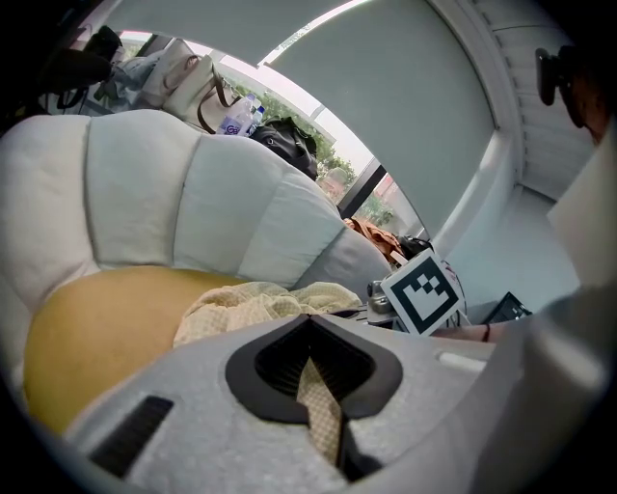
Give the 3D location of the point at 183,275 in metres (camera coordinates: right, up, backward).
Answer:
(-0.216, -0.057, -0.206)

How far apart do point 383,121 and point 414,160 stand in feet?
1.081

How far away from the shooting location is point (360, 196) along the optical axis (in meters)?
0.838

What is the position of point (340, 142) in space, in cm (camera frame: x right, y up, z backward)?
(21.6, 66.5, -84.1)

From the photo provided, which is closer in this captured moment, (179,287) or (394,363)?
(394,363)

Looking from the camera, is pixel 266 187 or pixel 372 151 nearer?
pixel 266 187

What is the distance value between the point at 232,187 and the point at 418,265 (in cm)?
35.5

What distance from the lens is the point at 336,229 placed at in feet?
1.337

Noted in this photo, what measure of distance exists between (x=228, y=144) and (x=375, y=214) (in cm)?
136.7

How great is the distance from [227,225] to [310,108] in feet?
2.884

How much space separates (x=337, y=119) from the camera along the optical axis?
57.4cm

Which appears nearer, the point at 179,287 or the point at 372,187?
the point at 179,287

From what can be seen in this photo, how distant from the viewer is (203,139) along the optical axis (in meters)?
0.268

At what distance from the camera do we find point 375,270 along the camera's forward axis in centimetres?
34.6

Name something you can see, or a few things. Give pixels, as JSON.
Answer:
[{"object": "checked cloth", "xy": [255, 301]}]

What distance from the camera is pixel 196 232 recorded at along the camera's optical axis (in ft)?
0.796

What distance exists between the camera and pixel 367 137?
0.632m

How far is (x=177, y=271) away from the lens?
0.663 feet
